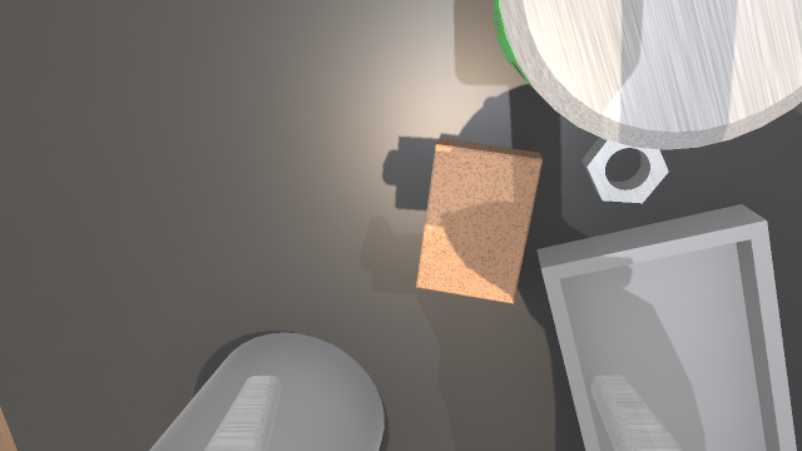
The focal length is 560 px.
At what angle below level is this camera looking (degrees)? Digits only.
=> 70
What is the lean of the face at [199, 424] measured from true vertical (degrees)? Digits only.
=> 0
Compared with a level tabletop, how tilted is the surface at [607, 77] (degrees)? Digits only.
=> 0
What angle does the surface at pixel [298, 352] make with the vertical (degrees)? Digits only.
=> 0
